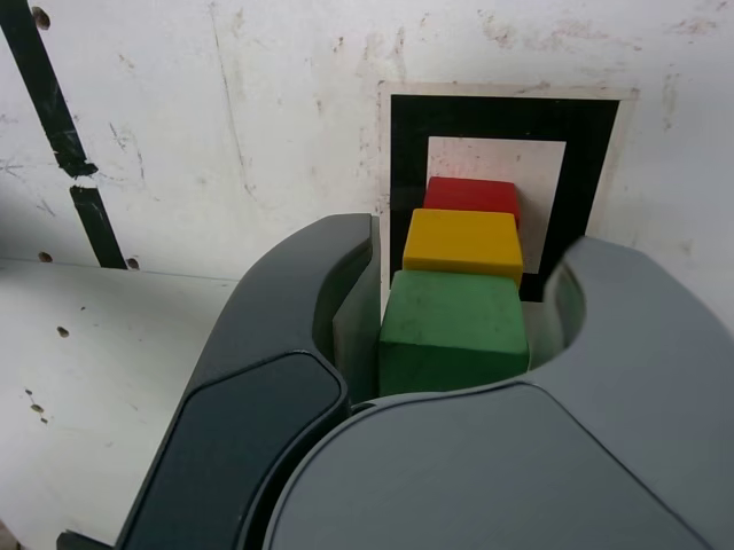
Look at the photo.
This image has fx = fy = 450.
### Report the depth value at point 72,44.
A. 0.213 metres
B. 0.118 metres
A

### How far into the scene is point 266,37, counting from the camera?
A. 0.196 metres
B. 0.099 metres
A

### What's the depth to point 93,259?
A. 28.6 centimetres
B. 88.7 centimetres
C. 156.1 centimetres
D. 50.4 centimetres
A

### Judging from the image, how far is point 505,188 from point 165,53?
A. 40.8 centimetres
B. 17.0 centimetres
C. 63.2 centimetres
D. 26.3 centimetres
B

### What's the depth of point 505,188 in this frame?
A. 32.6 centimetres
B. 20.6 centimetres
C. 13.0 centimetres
B

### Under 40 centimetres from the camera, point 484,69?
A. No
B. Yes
B

